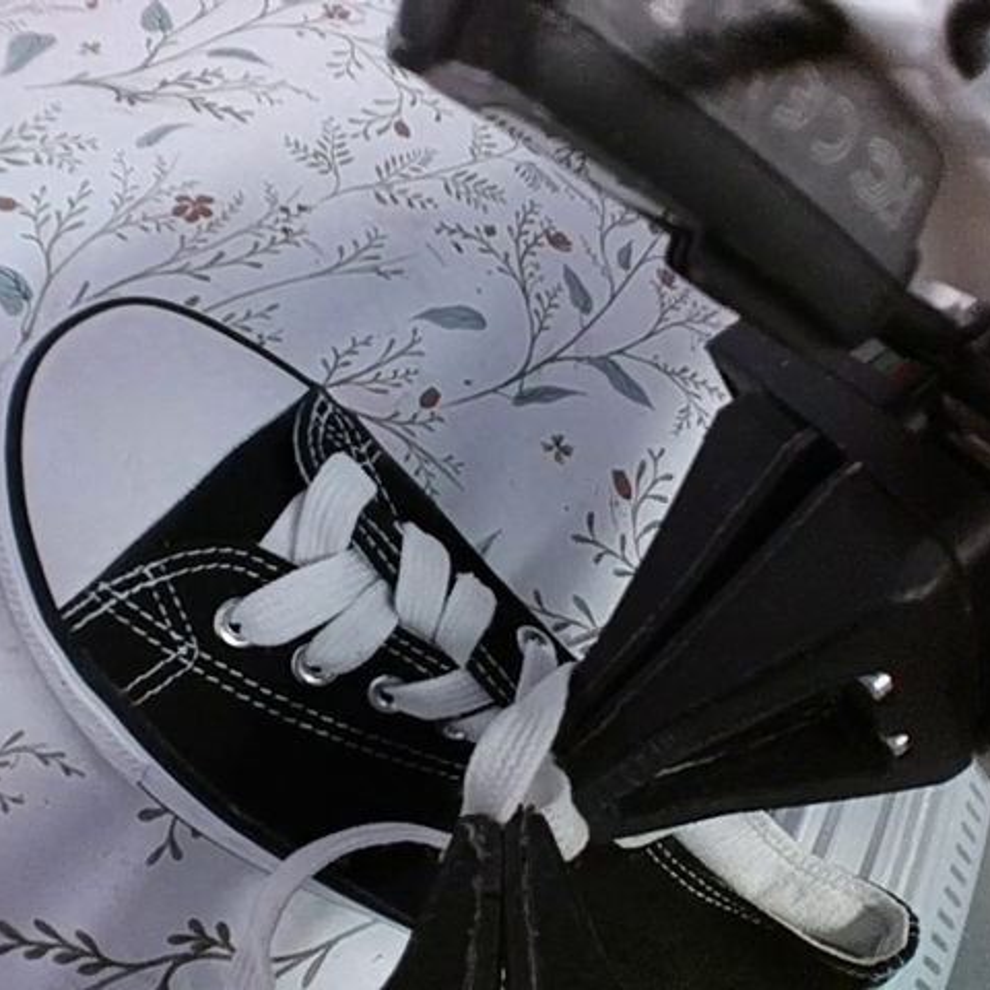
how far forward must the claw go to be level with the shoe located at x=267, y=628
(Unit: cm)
3.5 centimetres along the approach axis.
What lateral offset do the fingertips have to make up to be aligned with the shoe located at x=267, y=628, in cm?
For the shoe located at x=267, y=628: 4.2 centimetres to the left.
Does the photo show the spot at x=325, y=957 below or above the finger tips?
In the photo, the spot at x=325, y=957 is below the finger tips.
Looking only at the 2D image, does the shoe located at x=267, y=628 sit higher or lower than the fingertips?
In the 2D image, the shoe located at x=267, y=628 appears higher than the fingertips.
